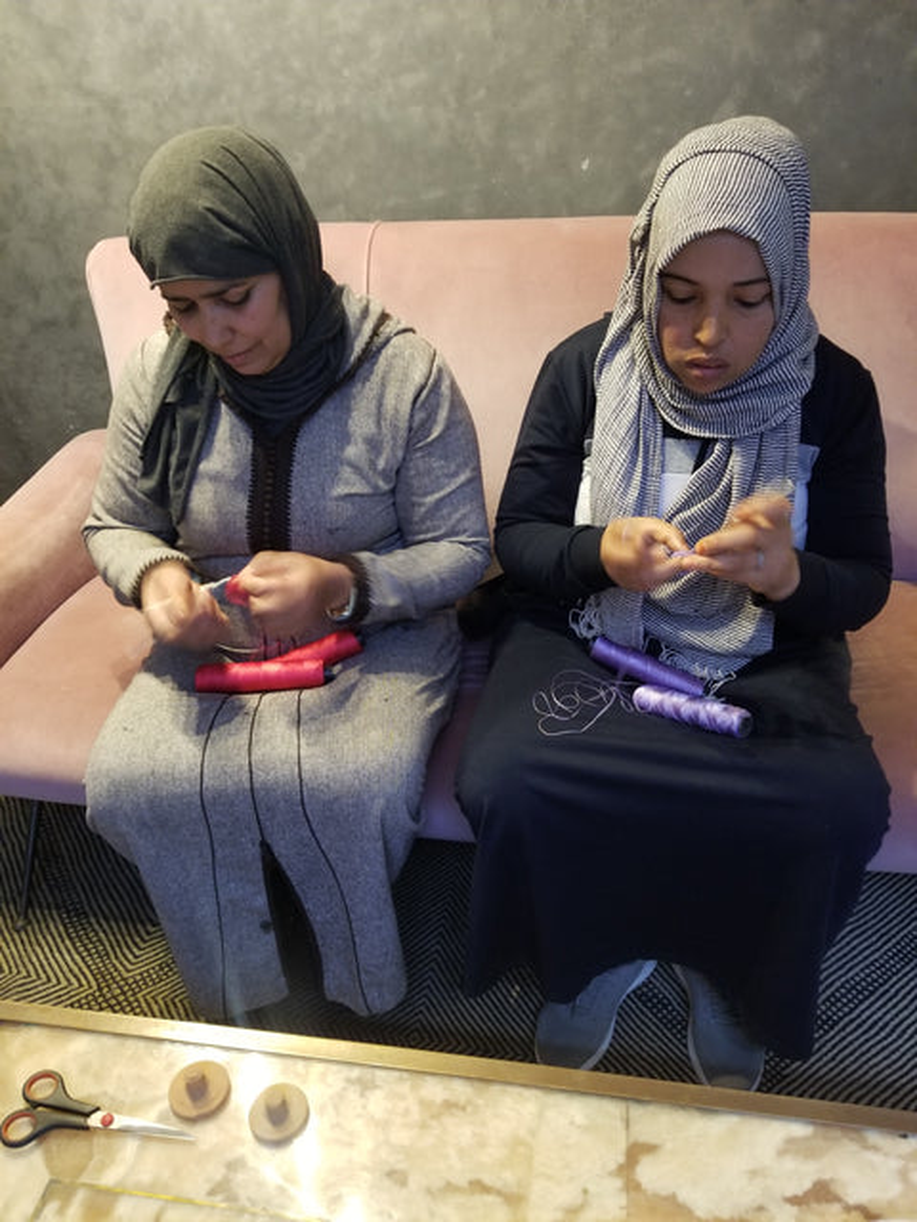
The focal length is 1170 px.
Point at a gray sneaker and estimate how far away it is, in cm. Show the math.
Position in the image: (587, 1018)
Endpoints: (541, 1064), (646, 959)
Size in pixels = sqrt((646 - 541)**2 + (1064 - 959)**2) = 148 px
Real size ~ 19.8 cm
Depth = focal length * real size / size in pixels = 1170 * 19.8 / 148 = 156.5 cm
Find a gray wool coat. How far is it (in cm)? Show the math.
Position in the image: (308, 737)
Endpoints: (234, 1012), (360, 302)
Size in pixels = sqrt((360 - 234)**2 + (1012 - 302)**2) = 721 px
Real size ~ 93.5 cm
Depth = focal length * real size / size in pixels = 1170 * 93.5 / 721 = 151.7 cm
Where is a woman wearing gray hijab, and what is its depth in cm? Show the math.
Position in the image: (703, 585)
Endpoints: (703, 1081), (742, 119)
Size in pixels = sqrt((742 - 703)**2 + (1081 - 119)**2) = 963 px
Real size ~ 118.7 cm
Depth = focal length * real size / size in pixels = 1170 * 118.7 / 963 = 144.2 cm
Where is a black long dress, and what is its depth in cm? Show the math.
Position in the image: (671, 787)
Endpoints: (660, 959), (820, 340)
Size in pixels = sqrt((820 - 660)**2 + (959 - 340)**2) = 639 px
Real size ~ 78.5 cm
Depth = focal length * real size / size in pixels = 1170 * 78.5 / 639 = 143.7 cm
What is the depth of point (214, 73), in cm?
190.7
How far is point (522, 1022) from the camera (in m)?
1.628
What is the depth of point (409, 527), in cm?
158.9
